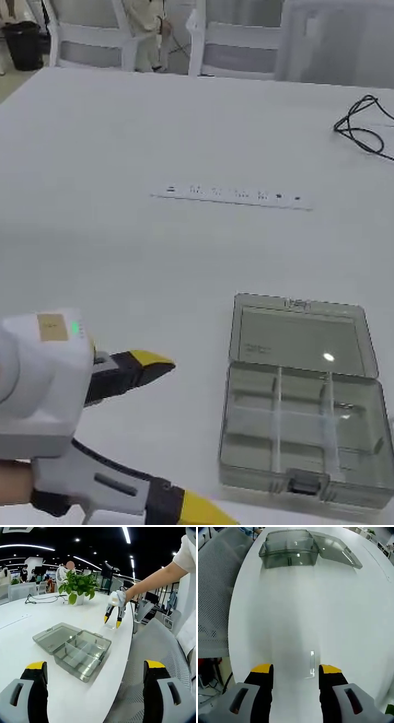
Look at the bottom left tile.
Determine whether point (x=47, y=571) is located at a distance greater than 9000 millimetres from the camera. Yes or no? no
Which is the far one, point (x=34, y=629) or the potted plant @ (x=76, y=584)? the potted plant @ (x=76, y=584)
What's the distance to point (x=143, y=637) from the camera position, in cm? roughly 33.1 centimetres
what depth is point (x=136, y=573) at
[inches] roughly 176.4 inches
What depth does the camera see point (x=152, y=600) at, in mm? roughly 2812 millimetres
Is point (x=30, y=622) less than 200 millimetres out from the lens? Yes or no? no
